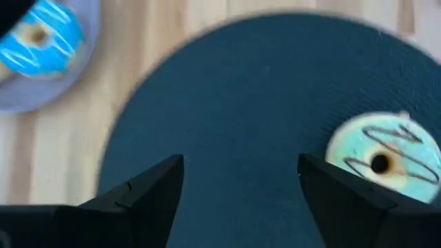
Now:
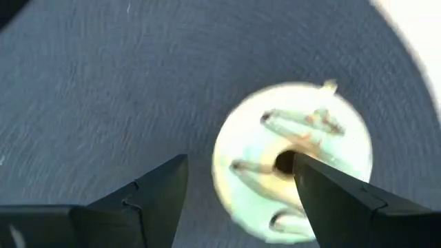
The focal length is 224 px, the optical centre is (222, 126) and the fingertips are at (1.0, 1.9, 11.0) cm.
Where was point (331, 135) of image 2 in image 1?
[412, 142]
